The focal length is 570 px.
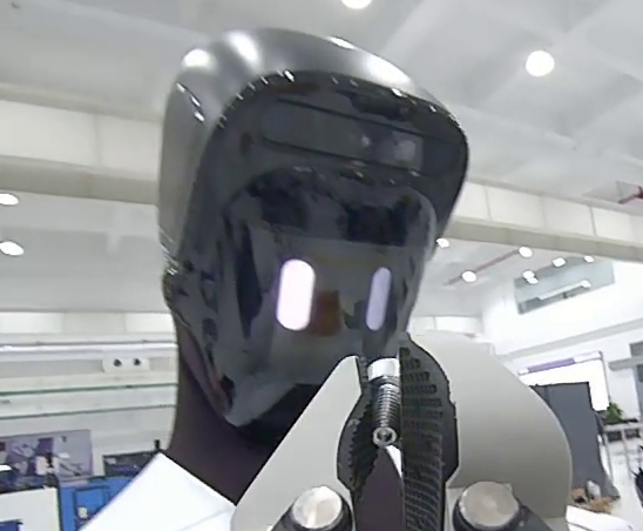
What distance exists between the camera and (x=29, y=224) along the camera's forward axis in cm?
594.1

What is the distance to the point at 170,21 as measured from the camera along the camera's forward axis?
180.79 inches

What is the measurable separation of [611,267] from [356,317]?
7028mm

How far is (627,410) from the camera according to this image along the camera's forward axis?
18.381 feet

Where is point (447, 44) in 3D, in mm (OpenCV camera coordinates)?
(979, -1760, 4744)

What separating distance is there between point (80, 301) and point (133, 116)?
2643mm

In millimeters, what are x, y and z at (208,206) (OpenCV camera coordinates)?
(-58, -28, 316)

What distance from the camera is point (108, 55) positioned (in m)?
4.830

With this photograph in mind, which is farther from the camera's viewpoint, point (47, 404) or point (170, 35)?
point (47, 404)

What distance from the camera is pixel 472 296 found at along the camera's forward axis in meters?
6.482

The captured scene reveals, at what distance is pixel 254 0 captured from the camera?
444.8cm

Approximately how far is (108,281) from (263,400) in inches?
270.23

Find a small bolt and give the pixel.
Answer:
(383,417)

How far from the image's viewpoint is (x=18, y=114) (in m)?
4.728

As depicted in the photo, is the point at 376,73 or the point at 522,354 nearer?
the point at 376,73

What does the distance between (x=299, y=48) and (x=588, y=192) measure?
727.8cm

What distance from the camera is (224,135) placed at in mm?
295

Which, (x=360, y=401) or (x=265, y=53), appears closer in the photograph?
(x=360, y=401)
